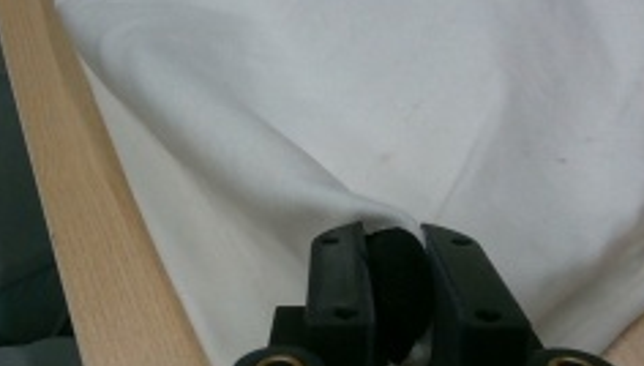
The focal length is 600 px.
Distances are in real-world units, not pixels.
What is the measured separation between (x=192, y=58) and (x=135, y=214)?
0.179ft

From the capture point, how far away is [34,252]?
1.074 ft

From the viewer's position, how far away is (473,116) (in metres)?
0.17

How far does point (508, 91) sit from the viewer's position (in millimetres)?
171

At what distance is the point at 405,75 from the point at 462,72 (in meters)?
0.02

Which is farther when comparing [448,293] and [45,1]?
[45,1]

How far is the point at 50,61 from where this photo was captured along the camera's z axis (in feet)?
0.75

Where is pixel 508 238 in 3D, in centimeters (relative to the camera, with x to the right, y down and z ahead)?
(4.1, 1.2, 12.9)

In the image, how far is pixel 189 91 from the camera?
6.89 inches

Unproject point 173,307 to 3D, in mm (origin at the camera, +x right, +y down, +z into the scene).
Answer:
(-37, 31, 147)

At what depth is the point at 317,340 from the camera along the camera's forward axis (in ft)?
0.23

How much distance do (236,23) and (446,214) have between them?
11.1 centimetres

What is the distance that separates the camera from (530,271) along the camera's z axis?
0.12m

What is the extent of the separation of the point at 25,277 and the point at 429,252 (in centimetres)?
29.2

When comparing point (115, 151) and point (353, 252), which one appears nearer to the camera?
point (353, 252)

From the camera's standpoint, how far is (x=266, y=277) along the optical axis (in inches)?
5.33

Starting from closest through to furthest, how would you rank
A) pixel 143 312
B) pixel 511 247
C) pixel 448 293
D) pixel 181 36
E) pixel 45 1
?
pixel 448 293
pixel 511 247
pixel 143 312
pixel 181 36
pixel 45 1
